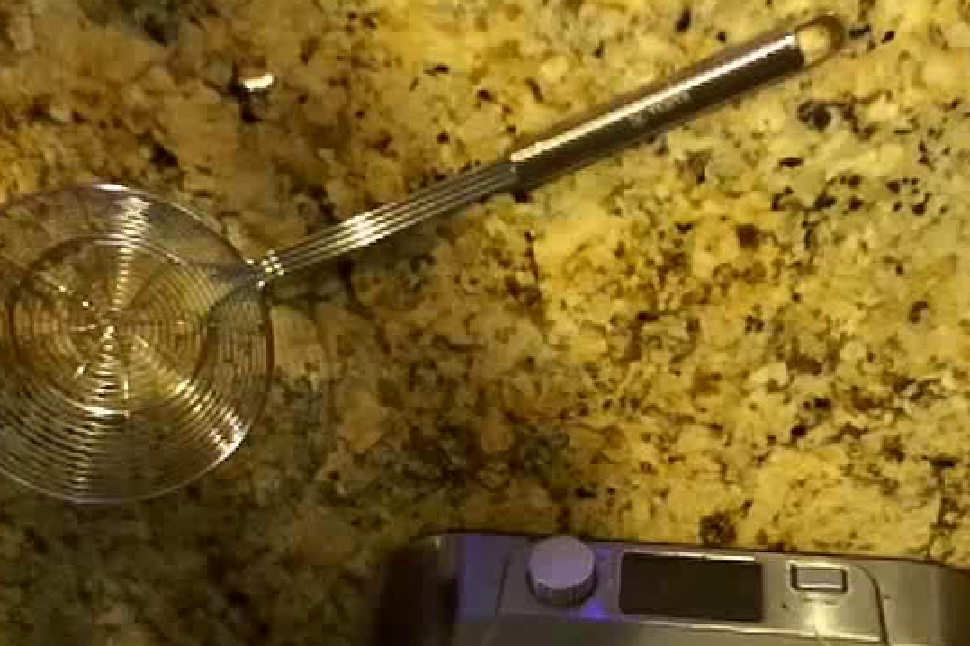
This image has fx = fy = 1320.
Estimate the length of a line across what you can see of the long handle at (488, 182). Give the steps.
Physical size ≈ 26.4 cm
Endpoints: (260, 284), (840, 26)
Size in the image = √((840 - 260)² + (284 - 26)²) = 635 px
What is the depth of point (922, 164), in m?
0.532
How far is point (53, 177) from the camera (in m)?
0.563
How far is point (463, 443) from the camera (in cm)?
62.1
